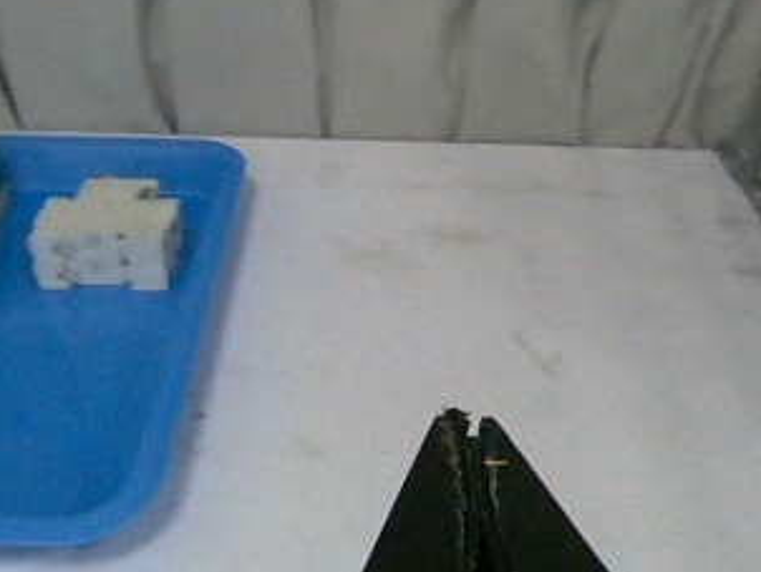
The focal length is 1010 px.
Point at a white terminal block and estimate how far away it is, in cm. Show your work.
Position in the image: (112, 233)
Opposite edges: (31, 233), (180, 233)
Size in pixels = 180 − 31 = 149 px
Physical size ≈ 8.2 cm
Depth = focal length × physical size / size in pixels = 1010 × 8.2 / 149 = 55.6 cm
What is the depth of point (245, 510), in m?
0.439
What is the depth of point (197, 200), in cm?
63.3
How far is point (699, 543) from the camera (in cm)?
42.8
